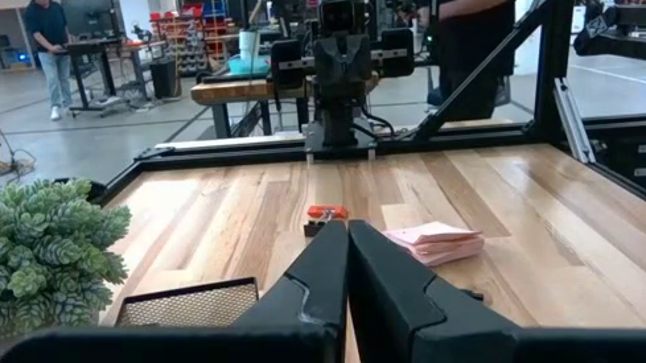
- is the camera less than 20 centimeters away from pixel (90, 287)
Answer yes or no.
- no
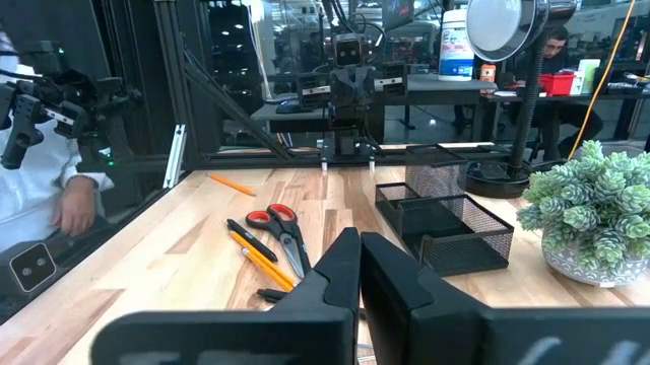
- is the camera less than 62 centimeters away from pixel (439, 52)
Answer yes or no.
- no
